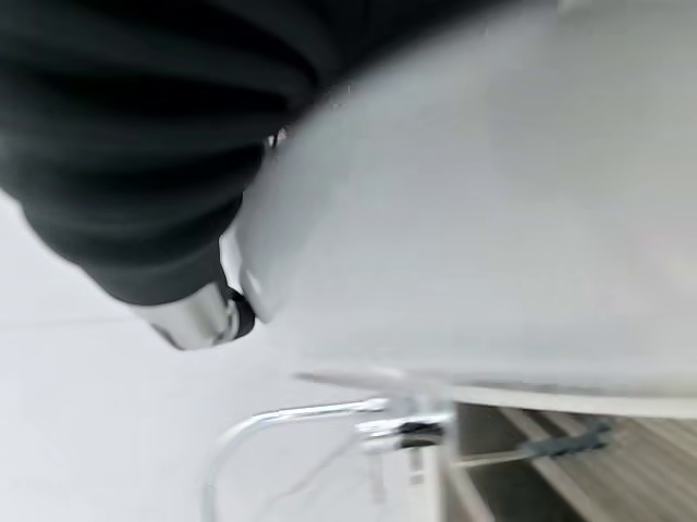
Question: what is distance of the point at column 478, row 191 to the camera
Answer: around 5.0in

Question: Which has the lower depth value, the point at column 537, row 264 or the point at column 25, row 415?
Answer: the point at column 537, row 264

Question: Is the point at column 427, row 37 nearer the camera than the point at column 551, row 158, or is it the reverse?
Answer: the point at column 427, row 37

